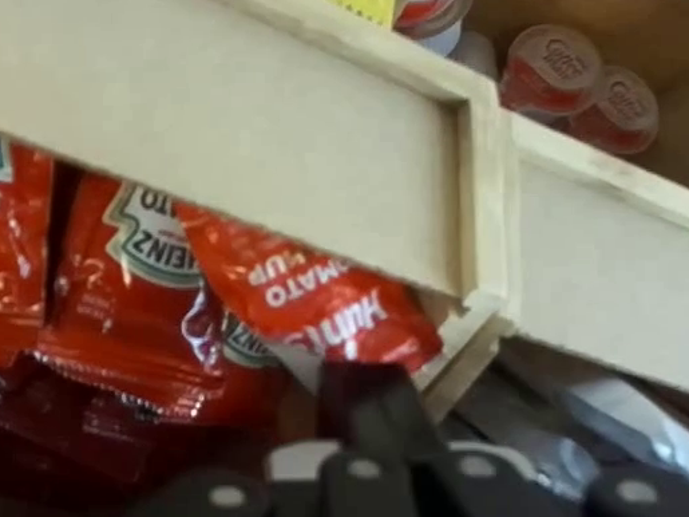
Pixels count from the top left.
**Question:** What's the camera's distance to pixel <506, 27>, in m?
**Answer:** Approximately 0.359m

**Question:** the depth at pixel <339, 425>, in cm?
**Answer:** Approximately 15.1cm

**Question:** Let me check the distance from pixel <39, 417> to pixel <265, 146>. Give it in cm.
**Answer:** Approximately 8.8cm

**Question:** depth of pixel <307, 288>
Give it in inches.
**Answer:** Approximately 6.7in

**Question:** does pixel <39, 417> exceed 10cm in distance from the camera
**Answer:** Yep

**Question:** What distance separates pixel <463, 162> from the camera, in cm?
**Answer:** Approximately 19.6cm

